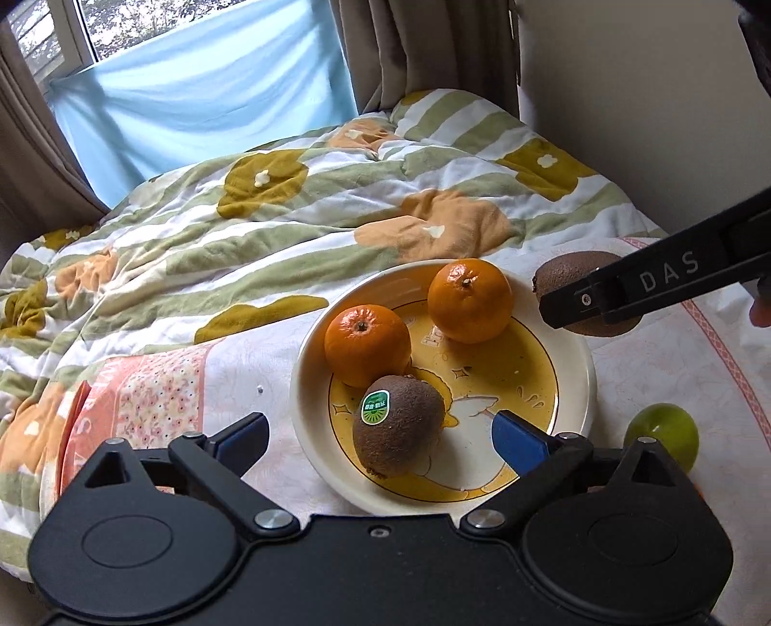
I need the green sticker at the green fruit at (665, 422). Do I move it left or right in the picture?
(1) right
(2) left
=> 1
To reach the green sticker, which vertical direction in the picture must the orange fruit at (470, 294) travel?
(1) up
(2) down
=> 2
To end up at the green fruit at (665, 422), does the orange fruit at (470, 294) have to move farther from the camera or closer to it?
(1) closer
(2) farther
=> 1
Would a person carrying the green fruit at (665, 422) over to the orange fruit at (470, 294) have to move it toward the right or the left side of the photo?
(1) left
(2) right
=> 1
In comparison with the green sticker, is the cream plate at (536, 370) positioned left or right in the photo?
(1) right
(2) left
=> 1
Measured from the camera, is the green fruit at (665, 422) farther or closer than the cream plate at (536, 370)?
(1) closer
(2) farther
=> 1
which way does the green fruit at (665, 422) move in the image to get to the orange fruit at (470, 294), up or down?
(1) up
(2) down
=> 1
